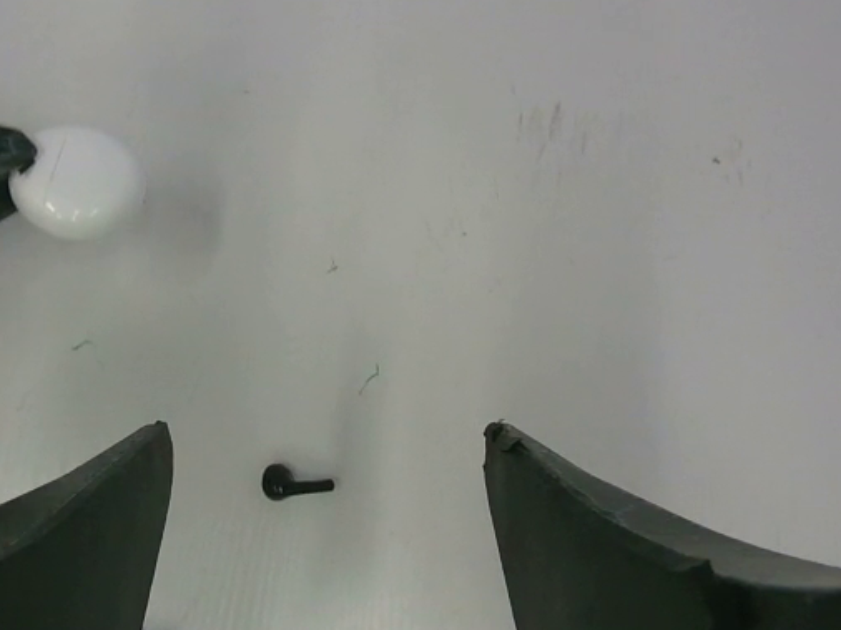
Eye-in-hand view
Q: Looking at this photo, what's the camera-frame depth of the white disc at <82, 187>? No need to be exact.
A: approx. 24 cm
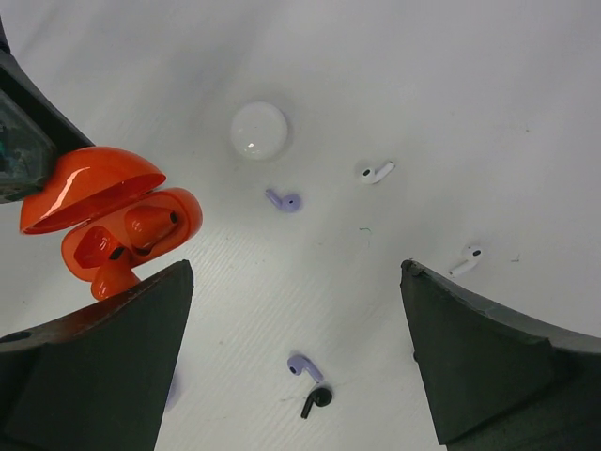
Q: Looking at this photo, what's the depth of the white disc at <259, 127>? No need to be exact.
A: approx. 32 cm
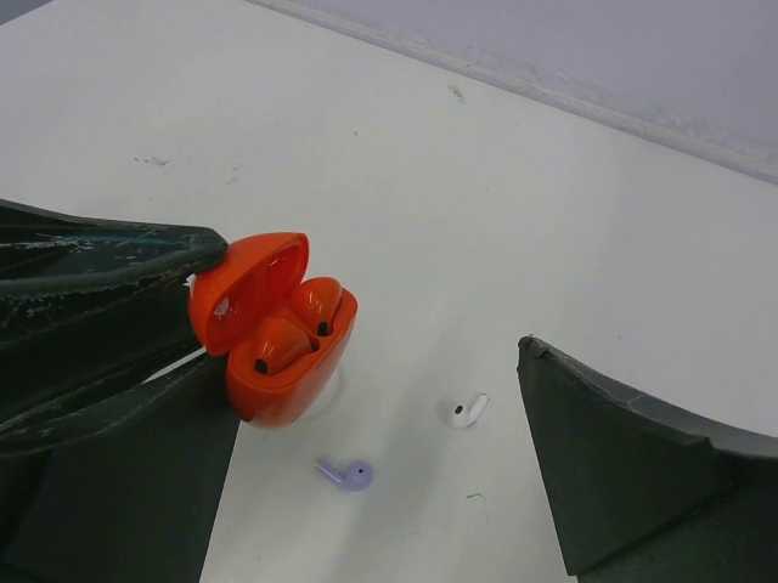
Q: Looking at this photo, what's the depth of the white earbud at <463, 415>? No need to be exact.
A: approx. 28 cm
